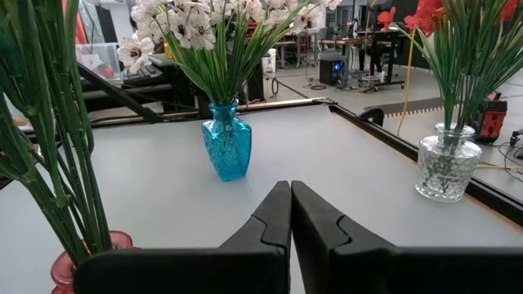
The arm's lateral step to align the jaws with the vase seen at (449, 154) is 236 millimetres right.
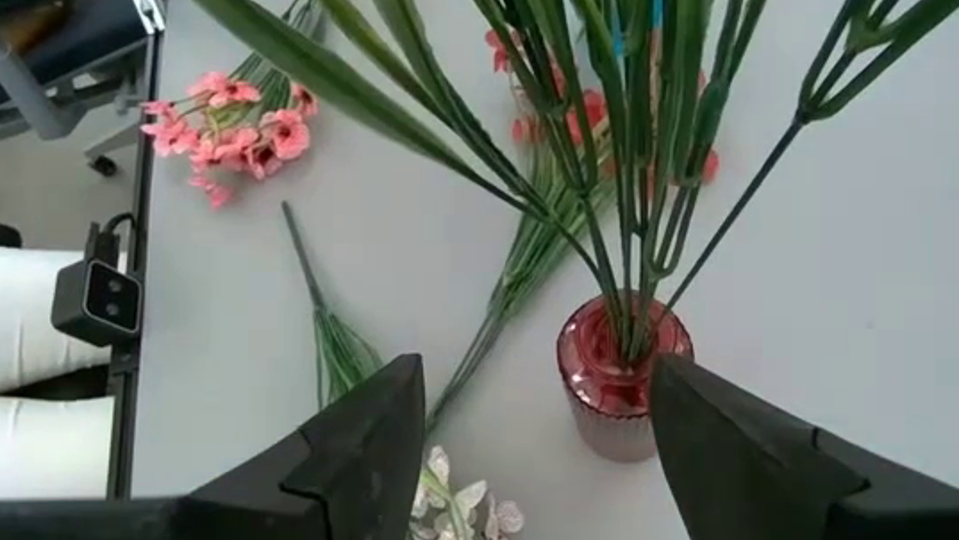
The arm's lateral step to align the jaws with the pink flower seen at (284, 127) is 160 millimetres left.
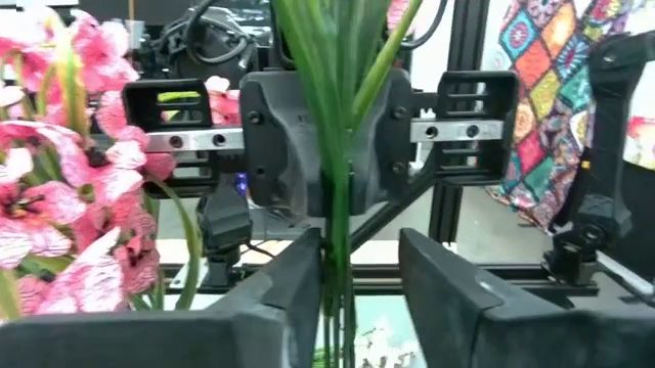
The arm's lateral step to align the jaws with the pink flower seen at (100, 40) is 120 millimetres left.
